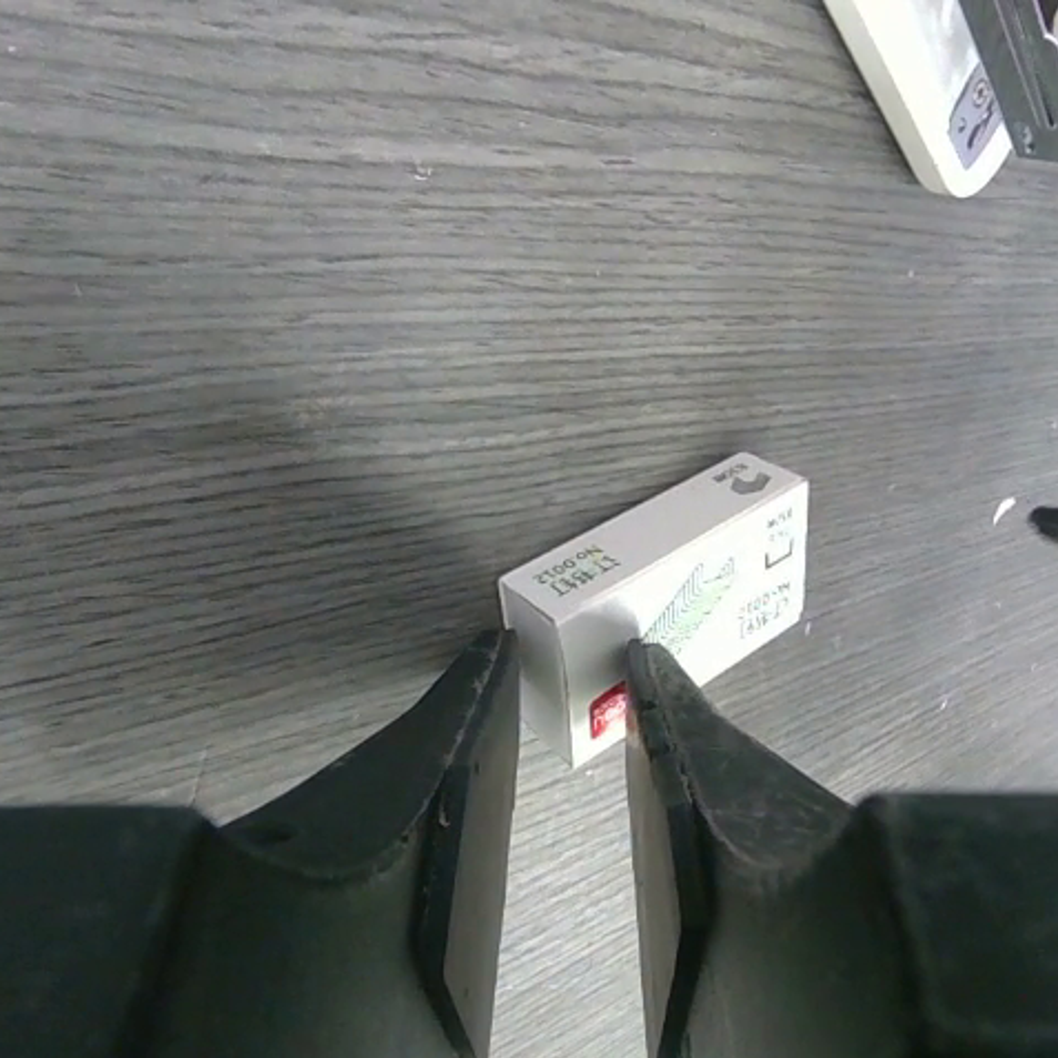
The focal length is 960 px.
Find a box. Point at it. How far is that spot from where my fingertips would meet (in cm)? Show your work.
Where the fingertips would meet: at (562, 653), depth ≈ 14.9 cm
Box: at (684, 575), depth ≈ 15.1 cm
Forward = object depth - fingertip depth = 15.1 - 14.9 = 0.2 cm
Right of the fingertips ≈ 1.9 cm
Down from the fingertips ≈ -1.2 cm
Straight-line distance = √(forward² + right² + down²) = √(0.2² + 1.9² + (-1.2)²) = 2.3 cm
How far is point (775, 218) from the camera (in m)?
0.16
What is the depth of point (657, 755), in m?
0.09
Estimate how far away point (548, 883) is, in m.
0.19
